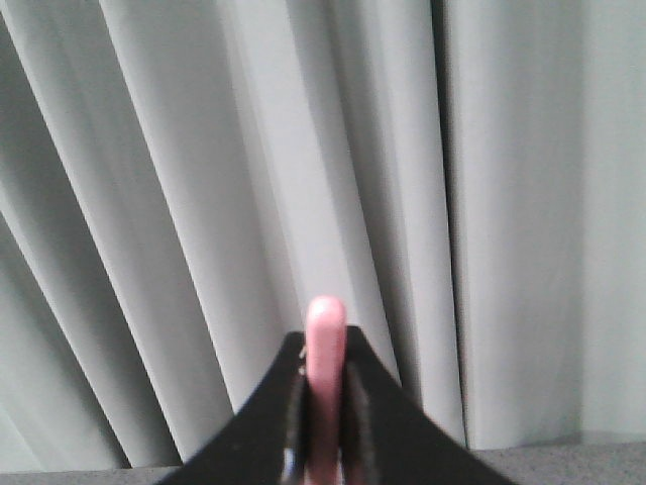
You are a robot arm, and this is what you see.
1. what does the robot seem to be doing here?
it's hard to say for sure, but it seems to be holding a pink stick-like thing up in front of a curtain.
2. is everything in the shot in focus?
no, the curtain looks fairly sharp but the dark parts close to the camera are blurry.
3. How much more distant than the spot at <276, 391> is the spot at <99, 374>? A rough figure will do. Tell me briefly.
Roughly 46 centimeters.
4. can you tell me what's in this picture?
a pink, rounded-tip stick-like thing and dark blurry gripper parts are at the bottom, in front of a pale grey curtain with tall folds and a strip of grey floor or surface.
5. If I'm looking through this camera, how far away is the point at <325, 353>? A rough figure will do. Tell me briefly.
9 centimeters or so.
